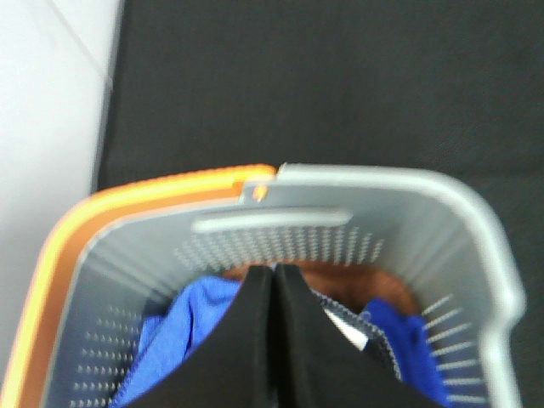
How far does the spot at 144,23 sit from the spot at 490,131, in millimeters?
474 millimeters

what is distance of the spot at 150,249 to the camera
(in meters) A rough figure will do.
0.33 meters

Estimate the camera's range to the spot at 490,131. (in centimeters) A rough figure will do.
47 centimeters

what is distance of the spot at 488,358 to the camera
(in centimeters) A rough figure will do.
23 centimeters

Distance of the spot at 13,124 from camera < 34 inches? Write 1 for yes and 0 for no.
1

